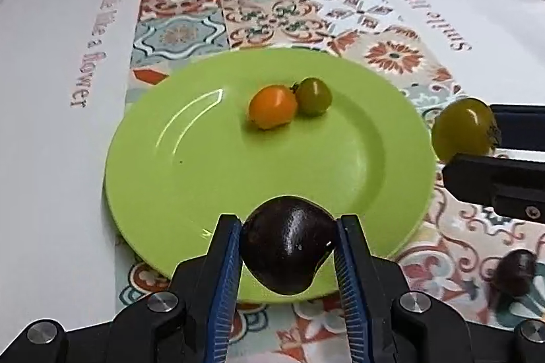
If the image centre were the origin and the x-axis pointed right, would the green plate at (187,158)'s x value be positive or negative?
negative
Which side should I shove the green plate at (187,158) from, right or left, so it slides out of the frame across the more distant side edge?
left
